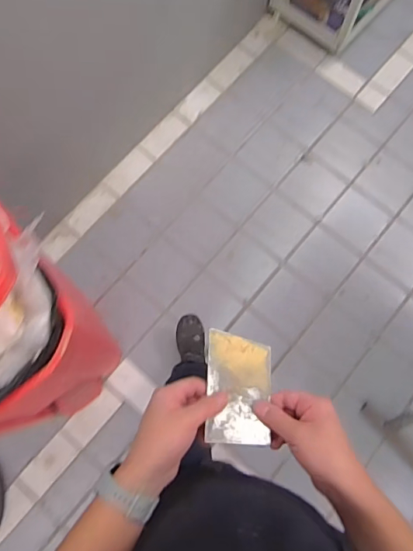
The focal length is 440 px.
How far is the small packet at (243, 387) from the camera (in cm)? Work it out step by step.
Opposite edges: (239, 336), (236, 444)
True size ≈ 12.7 cm
Size in pixels = √((239 - 236)² + (444 - 336)²) = 108 px
Depth = focal length × true size / size in pixels = 440 × 12.7 / 108 = 51.7 cm
